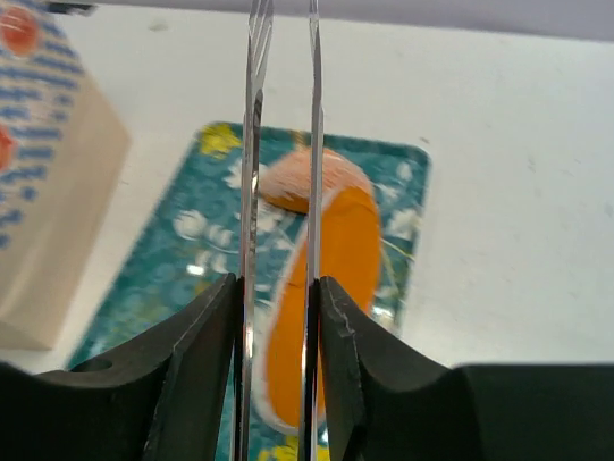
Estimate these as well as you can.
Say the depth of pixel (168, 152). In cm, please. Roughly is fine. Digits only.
53

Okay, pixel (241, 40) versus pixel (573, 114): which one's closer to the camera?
pixel (573, 114)

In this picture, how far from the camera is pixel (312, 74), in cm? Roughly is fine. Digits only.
59

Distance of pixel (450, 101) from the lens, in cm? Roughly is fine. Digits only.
53

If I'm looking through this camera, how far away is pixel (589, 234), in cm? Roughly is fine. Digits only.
41

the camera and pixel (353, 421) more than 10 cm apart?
no

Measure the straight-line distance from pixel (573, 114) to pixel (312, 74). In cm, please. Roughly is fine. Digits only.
31

